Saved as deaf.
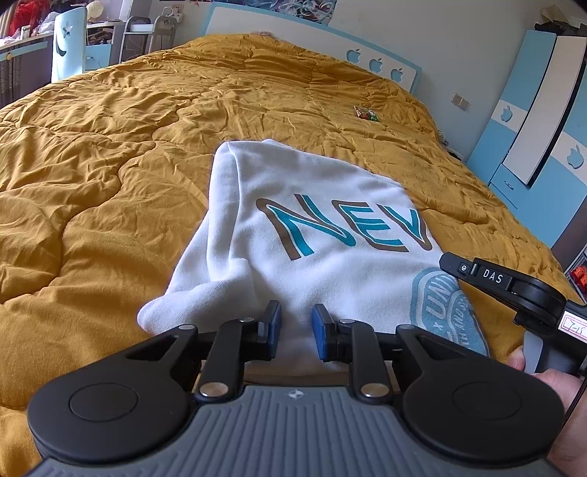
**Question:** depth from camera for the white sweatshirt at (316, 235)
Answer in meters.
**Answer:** 0.221

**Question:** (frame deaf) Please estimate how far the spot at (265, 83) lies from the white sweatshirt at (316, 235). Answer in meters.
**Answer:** 1.025

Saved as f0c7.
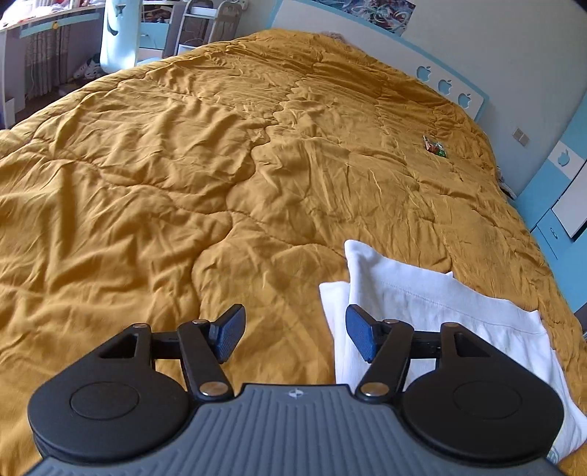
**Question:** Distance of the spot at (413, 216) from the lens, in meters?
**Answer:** 0.447

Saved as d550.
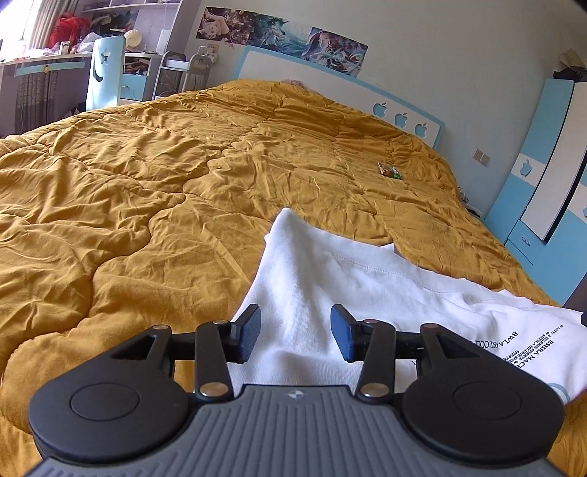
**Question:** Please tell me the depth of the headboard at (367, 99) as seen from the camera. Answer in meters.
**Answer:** 1.680

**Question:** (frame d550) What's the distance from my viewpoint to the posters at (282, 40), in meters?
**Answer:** 1.538

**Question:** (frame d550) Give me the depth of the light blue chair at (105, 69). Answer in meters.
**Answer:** 0.769

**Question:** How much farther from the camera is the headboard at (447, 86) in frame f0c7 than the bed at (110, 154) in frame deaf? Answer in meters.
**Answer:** 1.128

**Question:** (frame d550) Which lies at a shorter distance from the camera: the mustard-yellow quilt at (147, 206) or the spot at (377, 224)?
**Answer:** mustard-yellow quilt at (147, 206)

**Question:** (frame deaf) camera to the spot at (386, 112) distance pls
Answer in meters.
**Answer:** 1.339

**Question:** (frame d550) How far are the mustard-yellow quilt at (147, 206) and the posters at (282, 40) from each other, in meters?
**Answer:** 1.868

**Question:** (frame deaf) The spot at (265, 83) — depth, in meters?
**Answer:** 0.990

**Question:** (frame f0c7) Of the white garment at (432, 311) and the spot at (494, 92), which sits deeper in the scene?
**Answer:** spot at (494, 92)

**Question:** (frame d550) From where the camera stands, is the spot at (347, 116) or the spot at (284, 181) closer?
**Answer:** spot at (284, 181)

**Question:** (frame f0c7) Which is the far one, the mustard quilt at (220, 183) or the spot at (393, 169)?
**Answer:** spot at (393, 169)

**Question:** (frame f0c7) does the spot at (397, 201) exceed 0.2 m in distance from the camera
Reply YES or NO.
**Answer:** YES

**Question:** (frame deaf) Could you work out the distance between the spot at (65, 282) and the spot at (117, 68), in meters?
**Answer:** 0.858

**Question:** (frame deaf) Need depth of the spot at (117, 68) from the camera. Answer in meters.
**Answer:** 0.588

